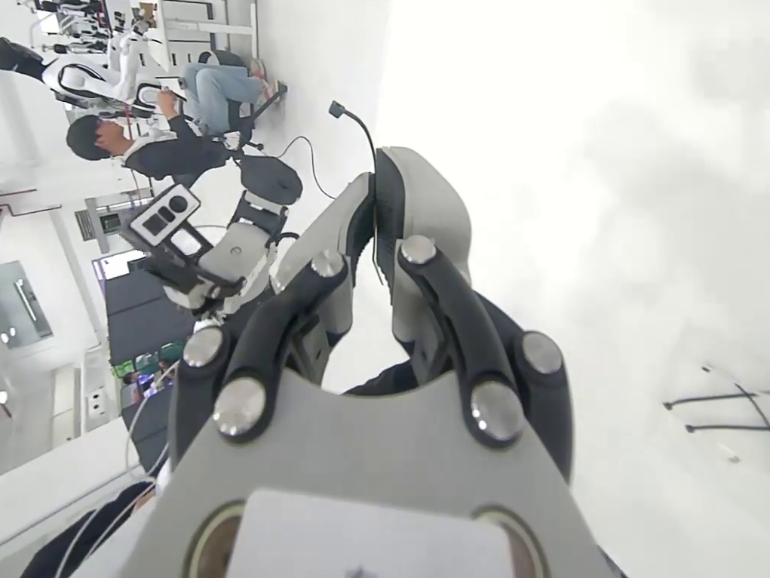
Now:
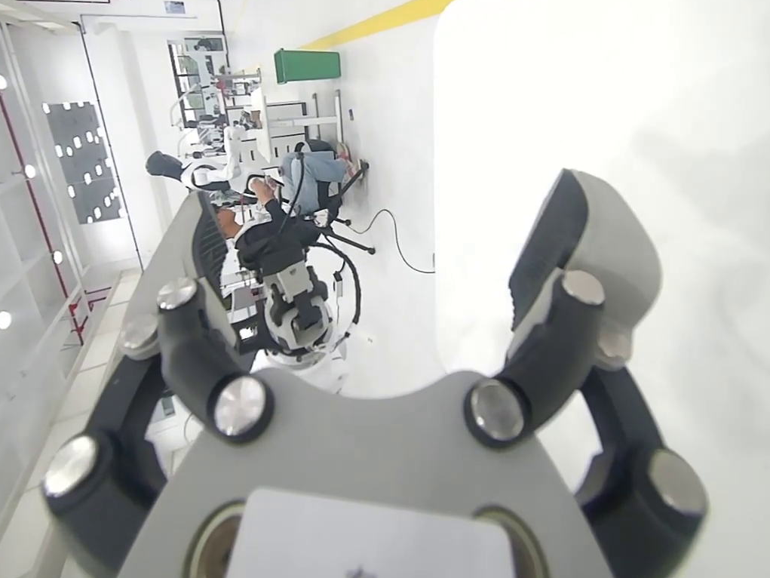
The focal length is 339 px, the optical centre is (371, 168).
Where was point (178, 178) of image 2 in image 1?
[38, 77]
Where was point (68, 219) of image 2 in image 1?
out of view
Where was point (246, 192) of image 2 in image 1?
[136, 103]
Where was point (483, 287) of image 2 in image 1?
hidden
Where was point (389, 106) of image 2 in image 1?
[315, 26]
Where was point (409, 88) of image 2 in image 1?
[339, 9]
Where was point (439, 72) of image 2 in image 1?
[401, 1]
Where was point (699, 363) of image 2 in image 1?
[586, 281]
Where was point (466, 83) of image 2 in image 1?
[430, 19]
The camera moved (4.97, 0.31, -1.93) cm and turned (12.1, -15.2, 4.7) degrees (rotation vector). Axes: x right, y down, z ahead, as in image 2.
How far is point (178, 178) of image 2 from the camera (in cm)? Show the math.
Same point in image 1: (38, 77)
Lens distortion: small
With the camera's turn undone = (38, 77) rotated by (-12.1, 15.2, -4.7) degrees = (184, 179)
Parallax in x = 184 - 178 = 6 px, too small to triangulate
Depth by eye ≈ 261.0 cm
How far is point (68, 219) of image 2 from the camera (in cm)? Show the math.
Same point in image 1: out of view, so can't triangulate
Depth by eye ≈ 615.4 cm
